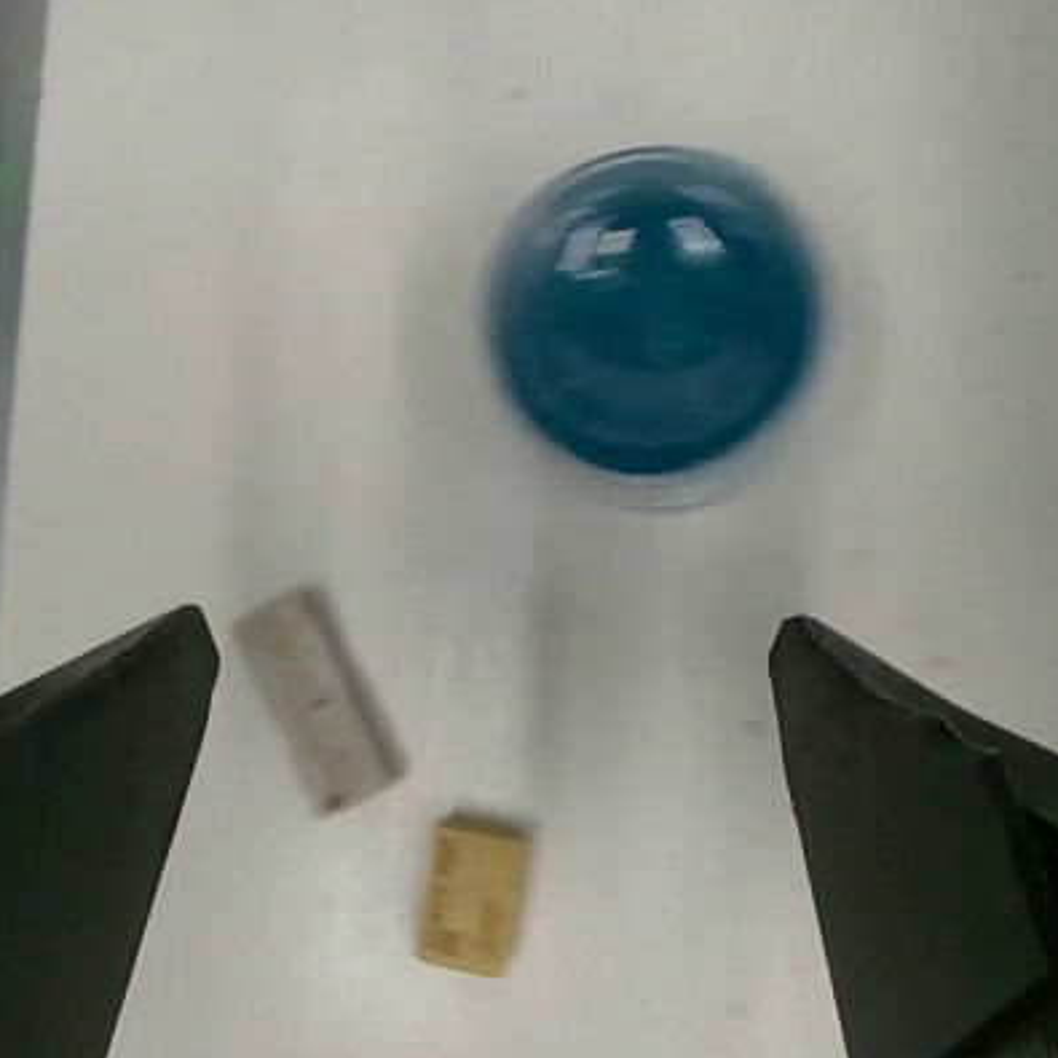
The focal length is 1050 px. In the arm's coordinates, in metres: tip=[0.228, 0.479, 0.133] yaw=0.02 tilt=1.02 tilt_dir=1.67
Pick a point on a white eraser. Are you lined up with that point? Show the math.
White eraser: at (314, 695)
Going straight down, the gripper lands at: (562, 646)
Offset right in the image ≈ -0.058 m
Offset up in the image ≈ -0.012 m
Image right, in the arm's axes = (cos(yaw), sin(yaw)) = (cos(0.02), sin(0.02)) = (1.000, 0.020)
Image up, in the arm's axes = (-sin(yaw), cos(yaw)) = (-0.020, 1.000)
Move = offset right × image right + offset up × image up = -0.058 × (1.000, 0.020) + (-0.012) × (-0.020, 1.000) = (-0.058, -0.013) m
New position = tip + move = (0.228, 0.479) + (-0.058, -0.013) = (0.170, 0.466) m
Distance to move = √((-0.058)² + (-0.013)²) = 0.059 m
Lined up (within 0.02 m)? 0.059 ≥ 0.02, so no
